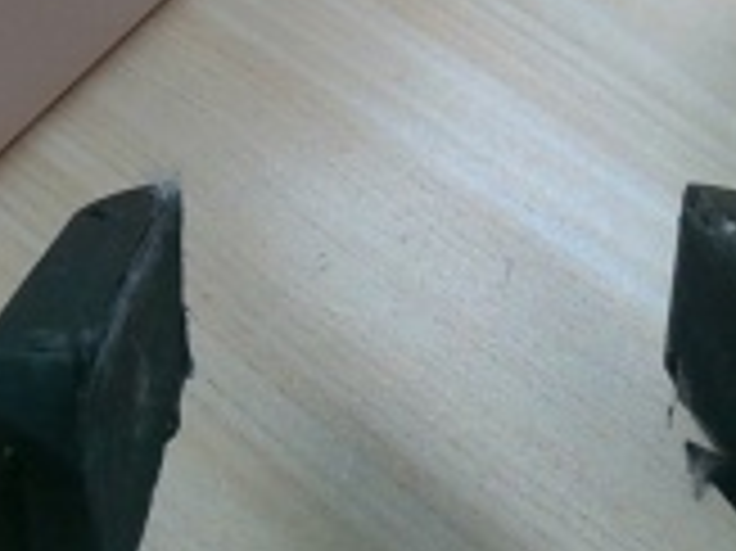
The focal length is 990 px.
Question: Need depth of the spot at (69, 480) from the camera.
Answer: 0.071 meters

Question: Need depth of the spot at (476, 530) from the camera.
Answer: 0.140 meters

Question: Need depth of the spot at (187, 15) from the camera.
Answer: 0.173 meters

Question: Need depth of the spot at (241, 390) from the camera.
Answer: 0.147 meters

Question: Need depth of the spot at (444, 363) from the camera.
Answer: 0.150 meters

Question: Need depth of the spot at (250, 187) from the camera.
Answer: 0.160 meters

